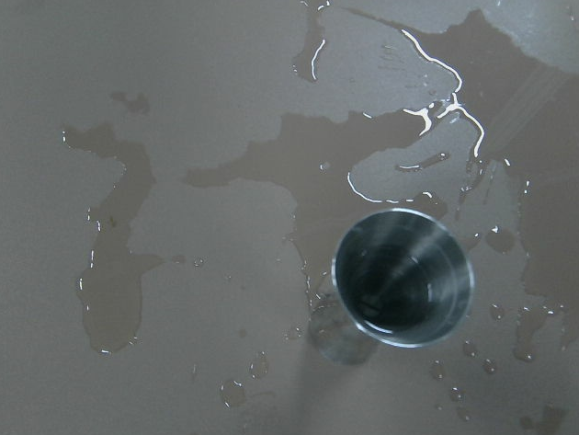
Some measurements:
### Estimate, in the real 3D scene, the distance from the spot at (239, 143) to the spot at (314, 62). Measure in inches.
3.5 inches.

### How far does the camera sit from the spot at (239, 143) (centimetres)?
29.0 centimetres.

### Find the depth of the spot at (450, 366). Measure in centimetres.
24.2 centimetres.

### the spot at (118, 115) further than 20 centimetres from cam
Yes.

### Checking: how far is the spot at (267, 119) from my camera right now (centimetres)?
29.9 centimetres.

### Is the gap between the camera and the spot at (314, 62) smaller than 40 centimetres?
Yes.

